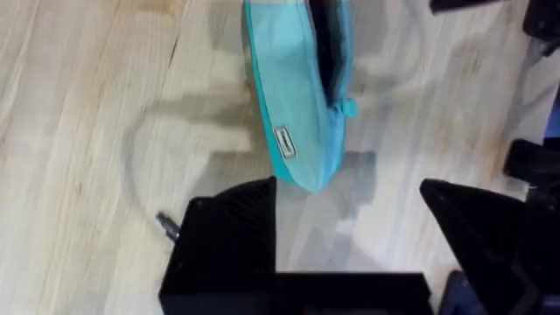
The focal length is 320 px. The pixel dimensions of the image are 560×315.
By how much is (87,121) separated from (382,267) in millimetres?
368

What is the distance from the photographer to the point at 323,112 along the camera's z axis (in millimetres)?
267

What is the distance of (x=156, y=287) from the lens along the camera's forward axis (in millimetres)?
350

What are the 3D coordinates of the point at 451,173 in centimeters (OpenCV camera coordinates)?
(21.0, 1.6, 38.3)

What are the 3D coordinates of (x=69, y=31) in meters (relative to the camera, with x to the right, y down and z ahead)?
(-0.213, -0.133, 0.326)

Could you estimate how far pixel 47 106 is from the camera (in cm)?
32.8

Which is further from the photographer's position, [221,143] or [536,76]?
[536,76]

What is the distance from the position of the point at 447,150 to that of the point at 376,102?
105 millimetres

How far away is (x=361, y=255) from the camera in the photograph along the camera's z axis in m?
0.376

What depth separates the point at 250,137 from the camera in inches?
13.89

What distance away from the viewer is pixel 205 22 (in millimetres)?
341

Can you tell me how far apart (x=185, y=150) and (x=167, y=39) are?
0.119 meters

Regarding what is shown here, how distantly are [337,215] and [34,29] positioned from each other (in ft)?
1.229

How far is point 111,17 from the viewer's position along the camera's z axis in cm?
33.0

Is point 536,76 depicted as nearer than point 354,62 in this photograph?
No

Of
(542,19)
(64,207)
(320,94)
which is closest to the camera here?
(320,94)

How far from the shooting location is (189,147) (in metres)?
0.346

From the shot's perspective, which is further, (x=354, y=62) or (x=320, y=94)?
(x=354, y=62)

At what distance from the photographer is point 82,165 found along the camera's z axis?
335 mm

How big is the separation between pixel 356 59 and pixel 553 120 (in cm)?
26.2

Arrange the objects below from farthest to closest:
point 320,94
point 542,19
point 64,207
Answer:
point 542,19 > point 64,207 > point 320,94

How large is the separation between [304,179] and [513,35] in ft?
1.026

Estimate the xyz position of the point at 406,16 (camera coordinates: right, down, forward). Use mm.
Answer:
(148, -166, 366)
